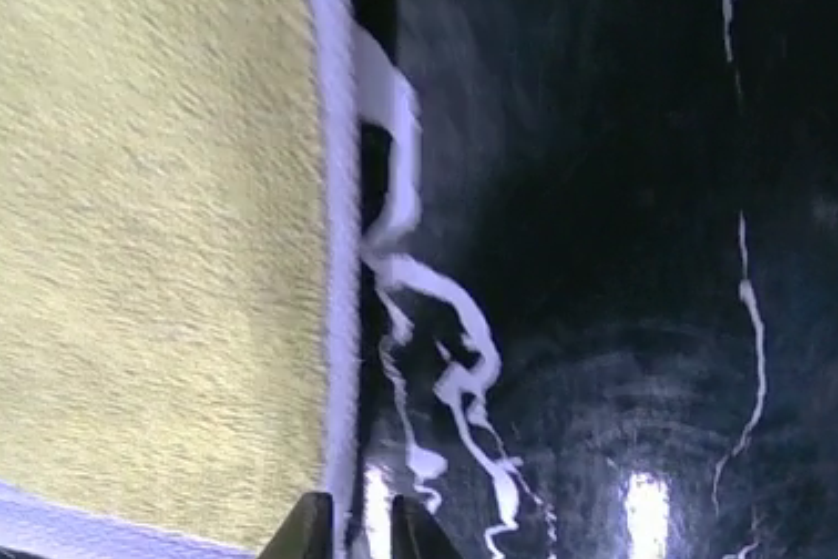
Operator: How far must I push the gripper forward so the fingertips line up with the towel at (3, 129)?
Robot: about 0.04 metres
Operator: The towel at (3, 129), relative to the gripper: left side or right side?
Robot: left
